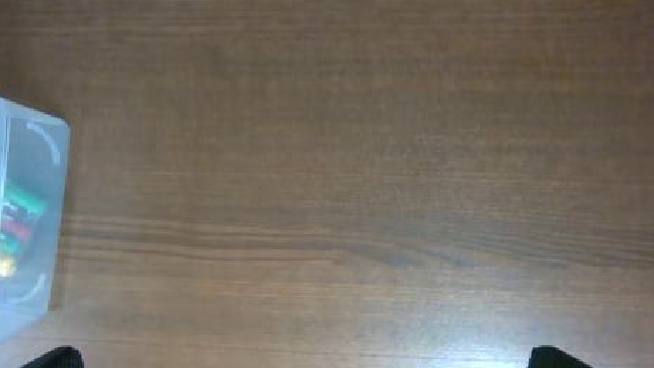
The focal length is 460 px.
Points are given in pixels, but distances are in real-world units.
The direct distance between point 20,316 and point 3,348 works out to 73 mm.
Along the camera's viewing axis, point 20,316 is 318 mm out.
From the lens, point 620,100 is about 361 mm away.
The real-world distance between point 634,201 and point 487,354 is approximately 162 mm.
